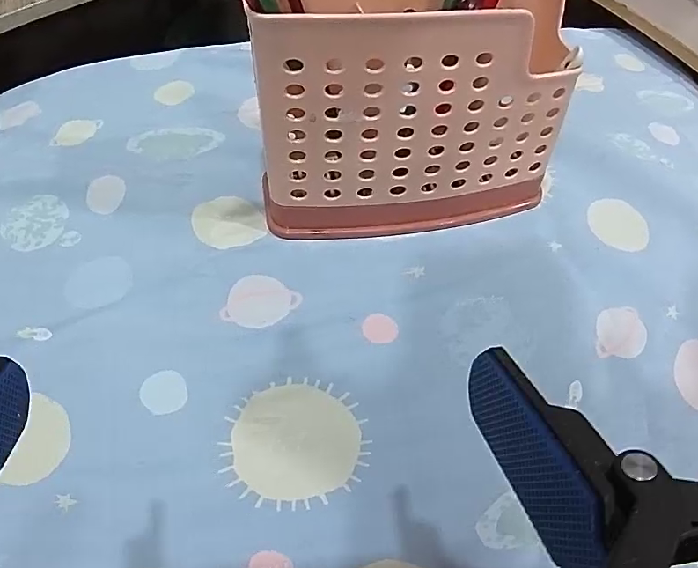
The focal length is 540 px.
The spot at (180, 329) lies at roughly 11.2 inches from the camera.
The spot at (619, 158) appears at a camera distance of 15.0 inches.
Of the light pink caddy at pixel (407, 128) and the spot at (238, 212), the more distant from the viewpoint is the spot at (238, 212).
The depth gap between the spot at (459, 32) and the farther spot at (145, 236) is 3.6 inches.
